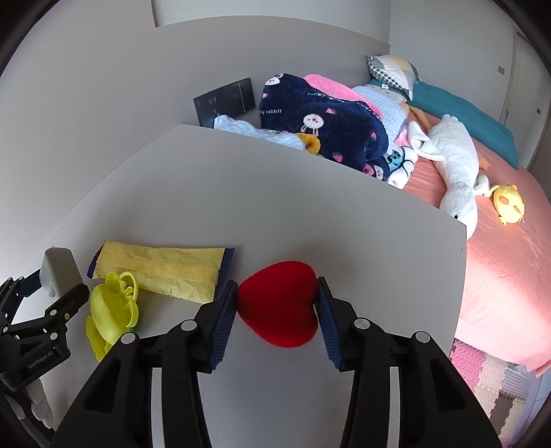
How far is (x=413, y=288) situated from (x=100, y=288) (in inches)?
9.53

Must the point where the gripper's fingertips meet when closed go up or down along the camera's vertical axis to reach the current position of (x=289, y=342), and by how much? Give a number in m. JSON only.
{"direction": "down", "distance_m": 0.020}

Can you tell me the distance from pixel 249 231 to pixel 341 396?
0.475 ft

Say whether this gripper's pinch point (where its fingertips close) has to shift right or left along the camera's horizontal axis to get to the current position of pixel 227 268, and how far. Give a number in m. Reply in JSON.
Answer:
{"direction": "left", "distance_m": 0.037}

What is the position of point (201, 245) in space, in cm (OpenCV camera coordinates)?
(-6.3, 1.2, 17.2)

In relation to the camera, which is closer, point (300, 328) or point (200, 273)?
point (300, 328)

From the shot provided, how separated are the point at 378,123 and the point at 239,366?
45.8 centimetres

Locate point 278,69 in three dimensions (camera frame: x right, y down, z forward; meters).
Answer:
(0.005, -0.473, 0.485)

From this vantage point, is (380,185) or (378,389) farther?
(380,185)

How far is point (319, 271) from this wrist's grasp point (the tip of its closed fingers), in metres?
0.039

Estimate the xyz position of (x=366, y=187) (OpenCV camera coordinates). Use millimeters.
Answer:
(93, -46, 202)

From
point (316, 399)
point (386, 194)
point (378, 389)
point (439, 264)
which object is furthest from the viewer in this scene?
point (386, 194)

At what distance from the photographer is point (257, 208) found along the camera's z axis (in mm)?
193

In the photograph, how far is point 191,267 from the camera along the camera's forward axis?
148 millimetres

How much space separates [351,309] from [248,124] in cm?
44.2

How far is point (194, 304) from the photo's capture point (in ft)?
0.459

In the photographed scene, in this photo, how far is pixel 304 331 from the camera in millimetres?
99

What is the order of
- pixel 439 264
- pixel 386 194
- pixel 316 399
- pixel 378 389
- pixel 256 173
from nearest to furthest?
pixel 378 389
pixel 316 399
pixel 439 264
pixel 386 194
pixel 256 173

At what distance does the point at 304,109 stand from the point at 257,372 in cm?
44.6

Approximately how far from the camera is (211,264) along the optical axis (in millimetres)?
152

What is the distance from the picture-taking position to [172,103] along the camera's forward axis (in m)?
0.313

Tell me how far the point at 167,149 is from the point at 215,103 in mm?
184

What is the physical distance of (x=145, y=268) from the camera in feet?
0.469

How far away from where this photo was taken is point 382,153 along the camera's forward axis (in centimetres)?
38.0

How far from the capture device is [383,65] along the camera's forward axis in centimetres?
99.6

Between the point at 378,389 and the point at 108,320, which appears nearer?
the point at 378,389

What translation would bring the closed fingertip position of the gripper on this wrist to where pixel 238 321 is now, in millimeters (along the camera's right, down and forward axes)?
(-26, 24, 4)
